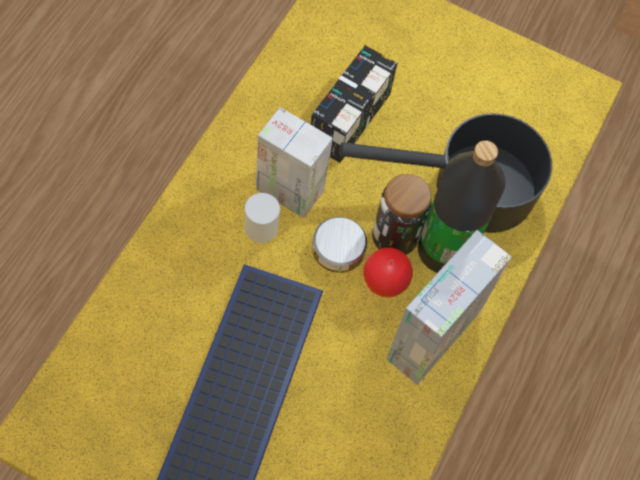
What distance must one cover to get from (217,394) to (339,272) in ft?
0.897

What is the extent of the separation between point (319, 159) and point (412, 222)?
0.166 metres

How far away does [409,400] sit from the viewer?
5.141ft

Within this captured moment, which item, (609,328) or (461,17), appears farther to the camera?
(609,328)

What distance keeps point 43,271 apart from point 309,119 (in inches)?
39.35

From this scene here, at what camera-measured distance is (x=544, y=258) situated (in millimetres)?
2597

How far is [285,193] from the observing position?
165.1cm

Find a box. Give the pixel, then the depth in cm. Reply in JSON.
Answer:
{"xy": [355, 99], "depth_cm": 167.8}

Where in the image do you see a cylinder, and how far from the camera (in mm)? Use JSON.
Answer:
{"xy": [261, 217], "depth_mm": 1604}

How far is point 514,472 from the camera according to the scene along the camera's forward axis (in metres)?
2.359

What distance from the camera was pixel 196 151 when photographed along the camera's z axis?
67.89 inches

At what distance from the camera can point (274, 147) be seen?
61.06 inches

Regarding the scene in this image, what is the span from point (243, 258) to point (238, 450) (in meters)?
0.309

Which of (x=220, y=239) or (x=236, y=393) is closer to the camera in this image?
(x=236, y=393)

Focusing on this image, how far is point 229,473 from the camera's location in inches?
58.42

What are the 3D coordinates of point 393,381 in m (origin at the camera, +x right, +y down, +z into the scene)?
(0.110, 0.212, 1.578)

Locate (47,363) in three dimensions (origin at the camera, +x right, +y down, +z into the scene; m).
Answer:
(-0.402, 0.182, 1.551)

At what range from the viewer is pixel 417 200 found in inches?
60.87

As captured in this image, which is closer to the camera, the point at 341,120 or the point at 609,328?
the point at 341,120
